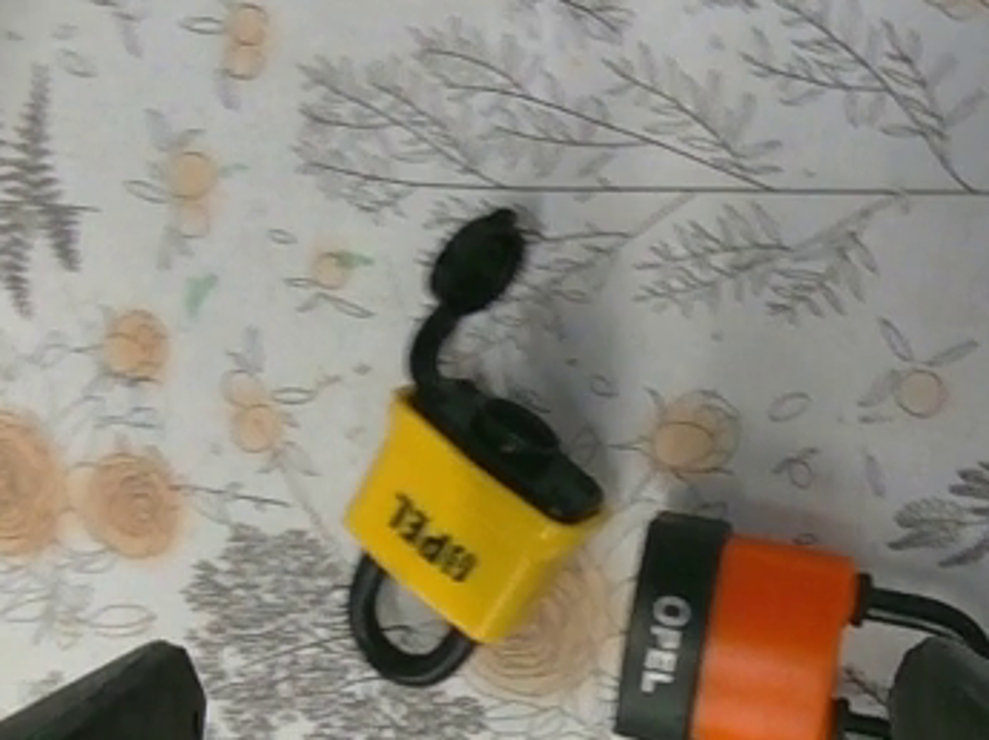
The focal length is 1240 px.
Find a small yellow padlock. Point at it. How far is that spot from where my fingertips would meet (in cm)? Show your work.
Where the fingertips would meet: pixel (544, 666), depth ~ 14.9 cm
Small yellow padlock: pixel (474, 511), depth ~ 24.8 cm
Forward = object depth - fingertip depth = 24.8 - 14.9 = 9.9 cm
Right of the fingertips ~ -1.4 cm
Down from the fingertips ~ -1.9 cm
Straight-line distance = sqrt(forward**2 + right**2 + down**2) = sqrt(9.9**2 + (-1.4)**2 + (-1.9)**2) = 10.2 cm
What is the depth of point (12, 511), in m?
0.324
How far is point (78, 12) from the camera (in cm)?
29.4
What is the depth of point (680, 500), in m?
0.263
